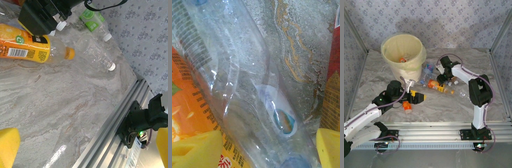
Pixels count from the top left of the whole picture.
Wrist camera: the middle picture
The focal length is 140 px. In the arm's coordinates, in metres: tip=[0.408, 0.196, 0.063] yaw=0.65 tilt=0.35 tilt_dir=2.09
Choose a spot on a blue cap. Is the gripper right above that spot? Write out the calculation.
Blue cap: pixel (294, 162)
Spot straight below the gripper: (266, 114)
Offset right in the picture ≈ 0.030 m
Offset up in the picture ≈ -0.057 m
Picture right, in the arm's axes = (cos(yaw), sin(yaw)) = (cos(0.65), sin(0.65)) = (0.796, 0.605)
Picture up, in the arm's axes = (-sin(yaw), cos(yaw)) = (-0.605, 0.796)
Move = offset right · picture right + offset up · picture up = 0.030 · (0.796, 0.605) + (-0.057) · (-0.605, 0.796) = (0.058, -0.027) m
Target = tip + move = (0.408, 0.196) + (0.058, -0.027) = (0.466, 0.169) m
Distance to move = √(0.058² + (-0.027)²) = 0.064 m
Lined up (within 0.02 m)? 0.064 ≥ 0.02, so no
